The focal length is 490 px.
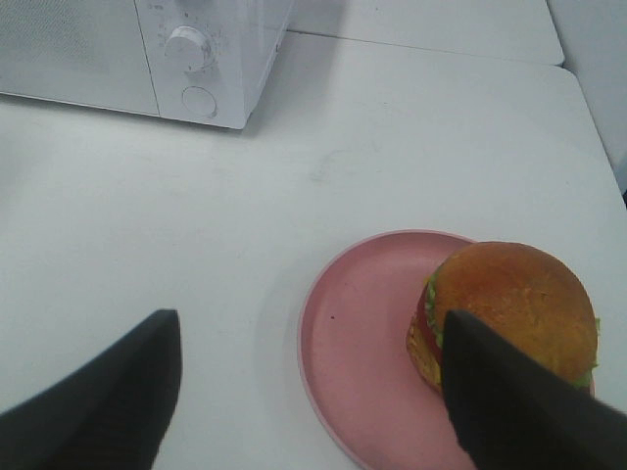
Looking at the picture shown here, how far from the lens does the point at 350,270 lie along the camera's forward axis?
0.411m

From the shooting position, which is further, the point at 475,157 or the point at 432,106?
the point at 432,106

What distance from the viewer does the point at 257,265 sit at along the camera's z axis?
0.428m

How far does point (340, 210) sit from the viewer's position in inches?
18.81

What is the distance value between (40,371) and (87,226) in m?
0.137

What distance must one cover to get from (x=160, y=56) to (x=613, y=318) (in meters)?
0.467

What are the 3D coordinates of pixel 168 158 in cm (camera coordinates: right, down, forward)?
(-15.1, -6.1, 51.2)

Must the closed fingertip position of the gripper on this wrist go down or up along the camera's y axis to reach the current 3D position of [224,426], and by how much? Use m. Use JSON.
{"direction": "down", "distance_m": 0.113}

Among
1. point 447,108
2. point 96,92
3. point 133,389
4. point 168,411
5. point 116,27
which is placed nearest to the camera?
point 133,389

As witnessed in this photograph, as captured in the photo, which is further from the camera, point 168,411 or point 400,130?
point 400,130

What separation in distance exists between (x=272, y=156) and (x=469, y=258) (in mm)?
260

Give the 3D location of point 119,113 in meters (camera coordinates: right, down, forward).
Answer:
(-0.220, -0.117, 0.556)

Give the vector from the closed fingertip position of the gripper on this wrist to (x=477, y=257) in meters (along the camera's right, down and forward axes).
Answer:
(0.110, -0.004, 0.210)

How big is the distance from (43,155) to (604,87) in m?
0.632

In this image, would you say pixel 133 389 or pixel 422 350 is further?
pixel 422 350

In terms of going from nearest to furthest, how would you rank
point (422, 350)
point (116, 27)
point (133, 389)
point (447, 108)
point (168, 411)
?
point (133, 389) → point (168, 411) → point (422, 350) → point (116, 27) → point (447, 108)

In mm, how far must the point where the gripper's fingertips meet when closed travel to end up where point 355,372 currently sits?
258

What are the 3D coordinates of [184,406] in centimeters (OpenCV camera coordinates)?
(-9.1, 13.4, 34.6)

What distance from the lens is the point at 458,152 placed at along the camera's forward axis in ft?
1.789

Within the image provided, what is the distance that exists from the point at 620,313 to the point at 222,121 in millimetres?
412

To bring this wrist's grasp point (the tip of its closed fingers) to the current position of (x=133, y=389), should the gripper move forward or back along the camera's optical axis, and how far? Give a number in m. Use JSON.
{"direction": "back", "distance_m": 0.032}

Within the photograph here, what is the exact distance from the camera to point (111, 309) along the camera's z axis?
393 millimetres

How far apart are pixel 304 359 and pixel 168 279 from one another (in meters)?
0.140

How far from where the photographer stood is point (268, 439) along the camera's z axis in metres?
0.335

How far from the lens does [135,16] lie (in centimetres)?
44.5

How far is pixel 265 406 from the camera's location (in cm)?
34.9

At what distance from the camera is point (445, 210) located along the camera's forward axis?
19.08 inches
